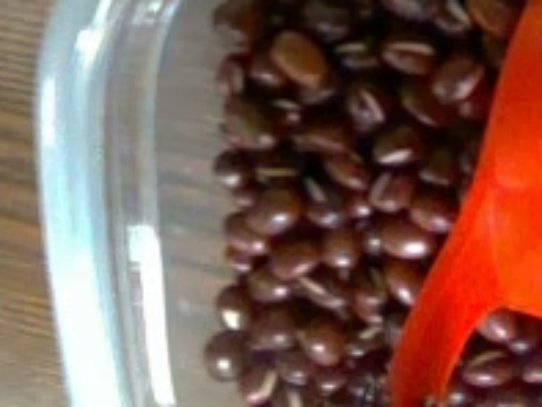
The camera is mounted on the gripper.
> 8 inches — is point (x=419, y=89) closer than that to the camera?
Yes.
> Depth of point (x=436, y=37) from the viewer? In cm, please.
10 centimeters.
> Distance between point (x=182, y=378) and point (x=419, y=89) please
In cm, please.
5 centimeters.
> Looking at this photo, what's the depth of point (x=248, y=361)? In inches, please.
5 inches.
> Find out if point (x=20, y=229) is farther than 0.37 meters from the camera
No.
